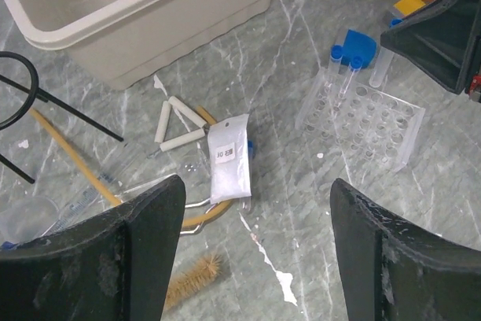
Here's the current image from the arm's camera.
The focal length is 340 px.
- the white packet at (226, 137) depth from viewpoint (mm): 390
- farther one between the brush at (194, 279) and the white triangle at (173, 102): white triangle
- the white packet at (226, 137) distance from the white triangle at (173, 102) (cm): 8.6
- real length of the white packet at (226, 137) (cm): 9.3
